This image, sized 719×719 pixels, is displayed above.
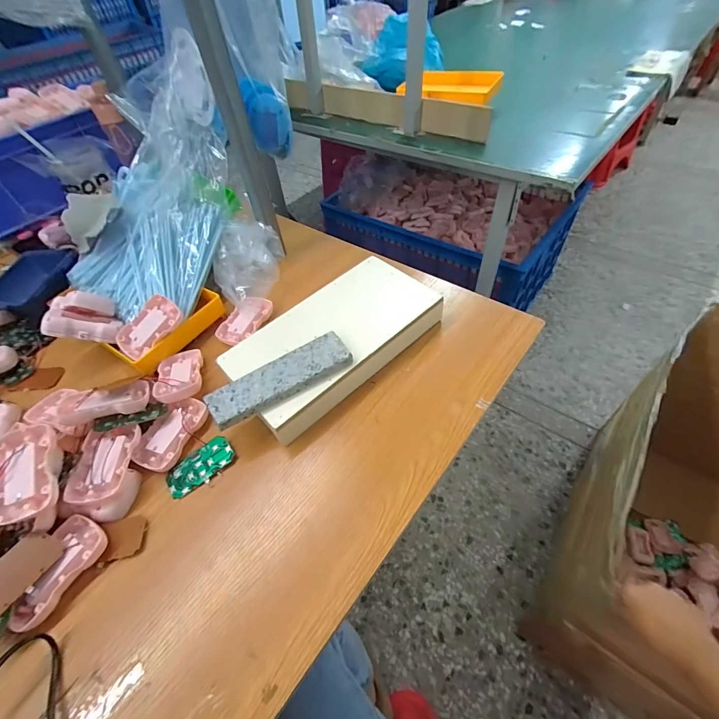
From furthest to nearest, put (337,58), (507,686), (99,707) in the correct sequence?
(337,58)
(507,686)
(99,707)

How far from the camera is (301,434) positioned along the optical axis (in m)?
0.419

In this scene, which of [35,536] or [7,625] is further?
[35,536]

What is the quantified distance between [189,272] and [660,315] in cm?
172.8

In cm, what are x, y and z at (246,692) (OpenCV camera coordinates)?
(-8.8, 25.8, 27.9)

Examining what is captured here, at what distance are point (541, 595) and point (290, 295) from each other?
0.975m

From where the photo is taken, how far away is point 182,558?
0.345 meters

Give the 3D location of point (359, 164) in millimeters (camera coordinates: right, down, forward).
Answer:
(1, -772, 1429)

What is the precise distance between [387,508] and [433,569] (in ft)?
2.533

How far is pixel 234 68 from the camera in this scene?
446mm

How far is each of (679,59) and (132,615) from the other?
5.721 ft

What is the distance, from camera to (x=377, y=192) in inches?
57.06

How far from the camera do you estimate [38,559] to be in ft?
1.077

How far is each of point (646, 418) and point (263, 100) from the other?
0.785 metres

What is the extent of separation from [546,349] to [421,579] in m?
0.939

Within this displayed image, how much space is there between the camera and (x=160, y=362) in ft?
1.590

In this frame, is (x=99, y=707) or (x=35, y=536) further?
(x=35, y=536)

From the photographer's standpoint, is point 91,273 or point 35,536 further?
point 91,273

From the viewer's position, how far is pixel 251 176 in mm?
531

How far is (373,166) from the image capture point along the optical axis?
144.4cm

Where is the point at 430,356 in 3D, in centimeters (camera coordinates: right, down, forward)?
(9.2, -0.4, 47.0)

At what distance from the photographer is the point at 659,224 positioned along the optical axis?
1762 mm

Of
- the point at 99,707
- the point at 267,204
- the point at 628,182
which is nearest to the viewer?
the point at 99,707
